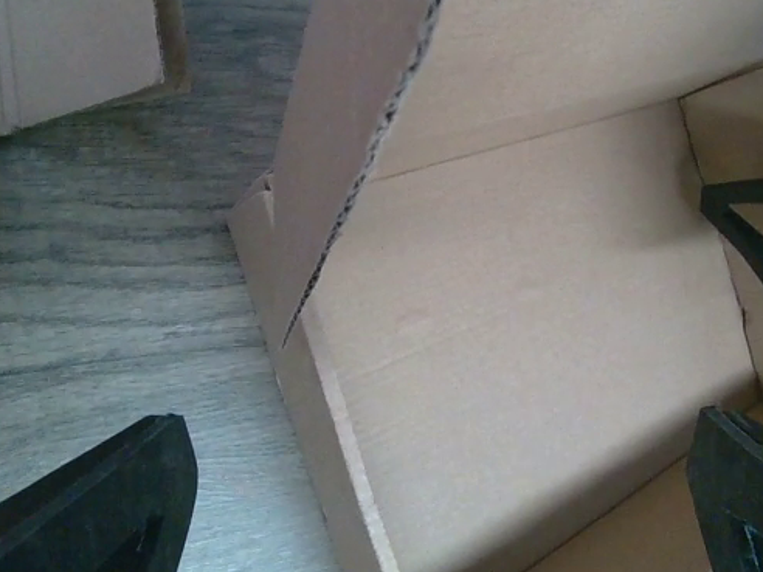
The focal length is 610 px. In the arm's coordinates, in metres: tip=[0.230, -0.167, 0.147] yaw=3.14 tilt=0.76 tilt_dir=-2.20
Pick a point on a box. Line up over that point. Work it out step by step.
Box: at (528, 313)
Spot straight below the gripper: (255, 380)
Gap right in the image ≈ 0.120 m
Gap up in the image ≈ 0.023 m
Image right, in the arm's axes = (cos(yaw), sin(yaw)) = (cos(3.14), sin(3.14)) = (-1.000, 0.002)
Image up, in the arm's axes = (-sin(yaw), cos(yaw)) = (-0.002, -1.000)
Move = gap right × image right + gap up × image up = 0.120 × (-1.000, 0.002) + 0.023 × (-0.002, -1.000) = (-0.120, -0.023) m
Goal = tip + move = (0.230, -0.167) + (-0.120, -0.023) = (0.110, -0.190) m
Distance to move = √((-0.120)² + (-0.023)²) = 0.122 m
Lined up to begin with (within 0.02 m)? 0.122 ≥ 0.02, so no
